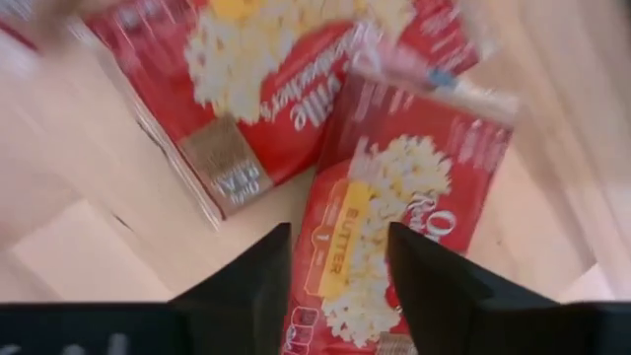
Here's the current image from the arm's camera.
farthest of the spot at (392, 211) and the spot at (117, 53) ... The spot at (392, 211).
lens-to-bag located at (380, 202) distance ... 162 mm.
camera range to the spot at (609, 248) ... 231 mm.
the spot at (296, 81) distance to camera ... 154 mm.
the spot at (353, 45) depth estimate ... 157 mm.
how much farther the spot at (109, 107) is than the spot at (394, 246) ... 50 mm.
